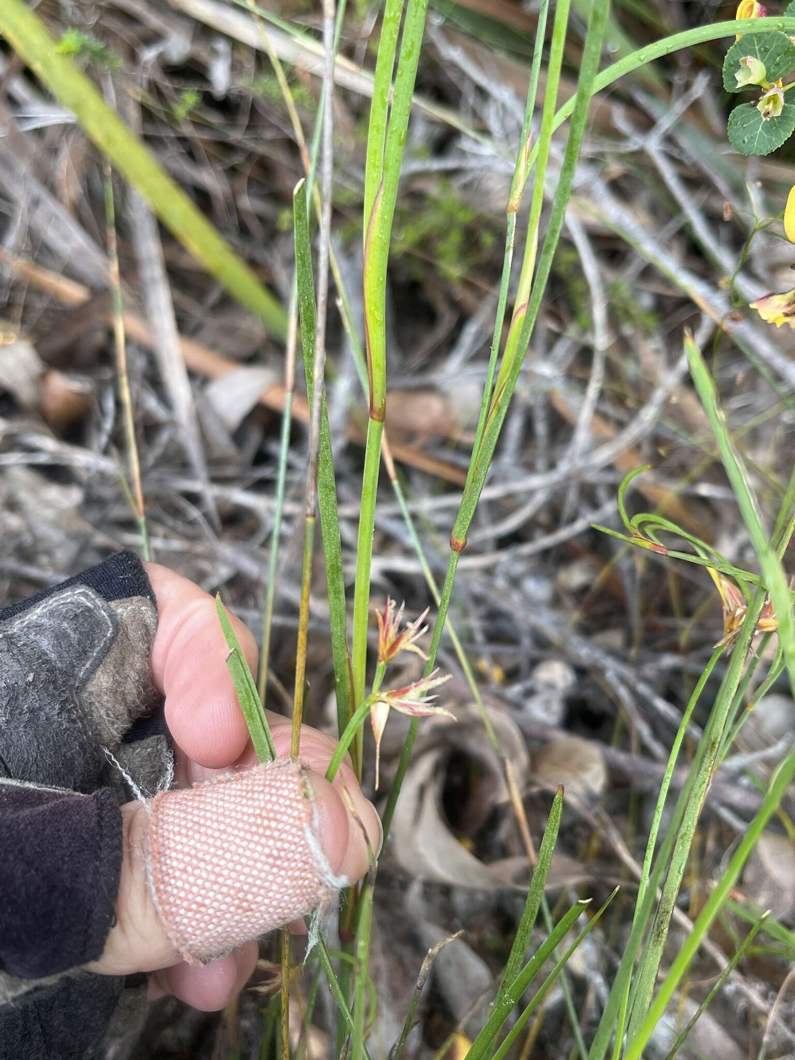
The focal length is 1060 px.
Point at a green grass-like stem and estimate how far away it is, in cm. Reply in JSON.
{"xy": [322, 460], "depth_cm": 16.2}
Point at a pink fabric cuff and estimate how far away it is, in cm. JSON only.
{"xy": [236, 858], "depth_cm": 16.1}
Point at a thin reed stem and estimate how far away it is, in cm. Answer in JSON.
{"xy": [121, 363], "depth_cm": 24.8}
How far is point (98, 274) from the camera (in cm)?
31.4
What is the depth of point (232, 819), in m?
0.163
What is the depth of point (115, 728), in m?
0.205
